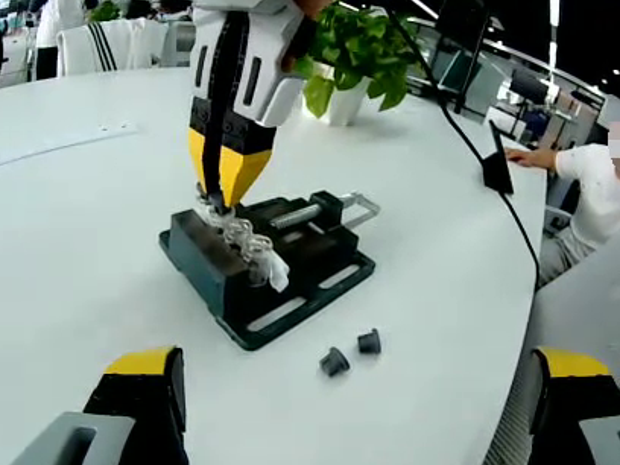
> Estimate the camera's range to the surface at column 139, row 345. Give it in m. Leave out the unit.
0.179
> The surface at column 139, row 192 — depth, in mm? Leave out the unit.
319
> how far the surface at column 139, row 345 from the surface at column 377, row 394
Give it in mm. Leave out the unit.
159
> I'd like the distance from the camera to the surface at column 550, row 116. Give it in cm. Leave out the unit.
299.5
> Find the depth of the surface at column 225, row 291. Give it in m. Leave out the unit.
0.196
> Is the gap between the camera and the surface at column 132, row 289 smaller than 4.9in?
No.
